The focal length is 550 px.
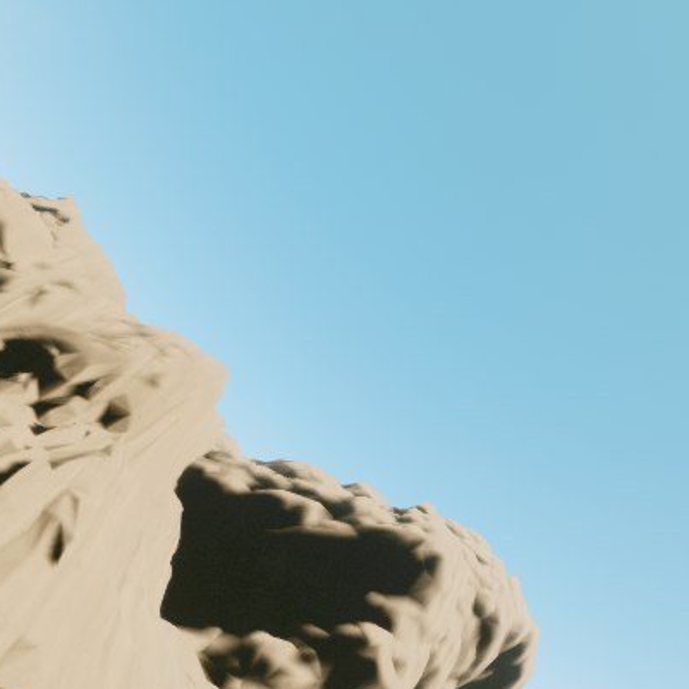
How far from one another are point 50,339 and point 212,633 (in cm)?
1407

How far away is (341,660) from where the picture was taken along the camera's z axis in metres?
27.9

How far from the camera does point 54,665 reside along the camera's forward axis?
12682 millimetres

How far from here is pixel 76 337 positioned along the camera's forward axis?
23554 millimetres

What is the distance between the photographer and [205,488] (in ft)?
106

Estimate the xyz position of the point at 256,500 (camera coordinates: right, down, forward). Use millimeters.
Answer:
(-4476, 8197, 32328)

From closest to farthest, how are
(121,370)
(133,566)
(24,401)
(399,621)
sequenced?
(133,566)
(24,401)
(121,370)
(399,621)

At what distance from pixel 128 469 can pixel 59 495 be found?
4.47 meters

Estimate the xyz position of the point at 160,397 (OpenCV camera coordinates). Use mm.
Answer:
(-6949, 1842, 23056)

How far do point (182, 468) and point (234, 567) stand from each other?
5.93 metres

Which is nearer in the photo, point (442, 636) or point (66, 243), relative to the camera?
point (442, 636)

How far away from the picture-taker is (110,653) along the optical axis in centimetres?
1455

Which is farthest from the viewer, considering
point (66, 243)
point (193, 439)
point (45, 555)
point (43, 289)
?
point (66, 243)

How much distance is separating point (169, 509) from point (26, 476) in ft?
36.6

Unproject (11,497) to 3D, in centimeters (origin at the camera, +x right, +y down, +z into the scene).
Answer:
(-745, 331, 1433)

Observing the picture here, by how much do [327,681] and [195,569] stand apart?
7934mm

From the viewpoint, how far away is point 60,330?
78.0ft

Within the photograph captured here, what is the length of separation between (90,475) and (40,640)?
489 centimetres

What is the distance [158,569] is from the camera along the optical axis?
23353mm

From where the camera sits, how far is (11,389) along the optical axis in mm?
20088

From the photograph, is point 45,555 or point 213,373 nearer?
point 45,555

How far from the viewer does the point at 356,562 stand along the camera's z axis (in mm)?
30831

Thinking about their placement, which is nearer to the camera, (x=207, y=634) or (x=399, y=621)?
(x=207, y=634)
